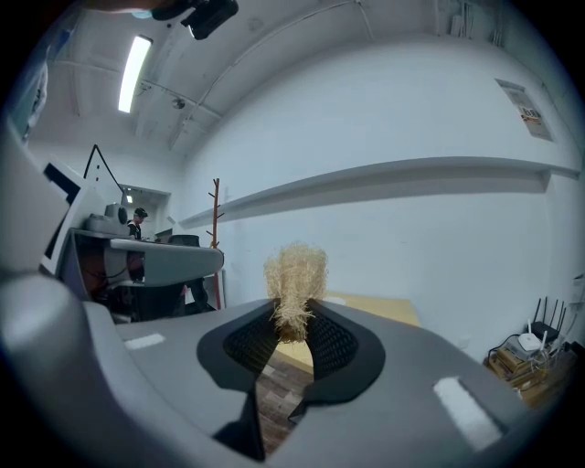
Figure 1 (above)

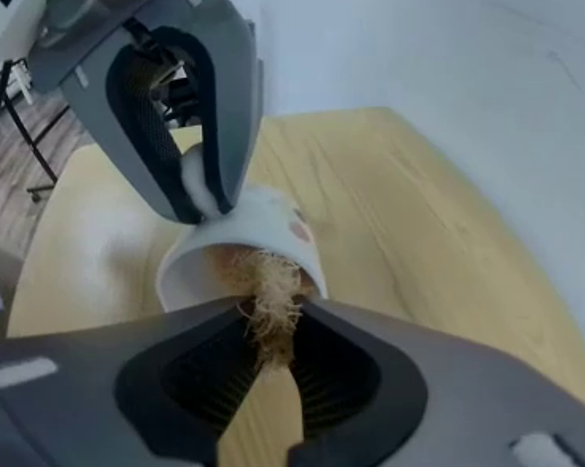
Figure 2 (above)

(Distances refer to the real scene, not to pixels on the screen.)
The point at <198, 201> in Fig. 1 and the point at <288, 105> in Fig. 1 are 170.3 cm apart.
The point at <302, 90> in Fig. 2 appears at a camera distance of 78.8 cm.
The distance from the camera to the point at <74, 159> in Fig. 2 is 28.3 cm.
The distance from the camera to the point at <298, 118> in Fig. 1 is 88.2 cm.
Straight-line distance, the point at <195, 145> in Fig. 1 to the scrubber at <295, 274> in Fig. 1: 341.4 cm.
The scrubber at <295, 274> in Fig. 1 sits 11.1 cm from the camera.
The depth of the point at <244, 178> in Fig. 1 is 116.4 cm.
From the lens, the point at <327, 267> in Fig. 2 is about 23.6 cm away.
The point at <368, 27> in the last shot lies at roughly 37.5 cm from the camera.
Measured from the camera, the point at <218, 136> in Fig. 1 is 160.4 cm away.
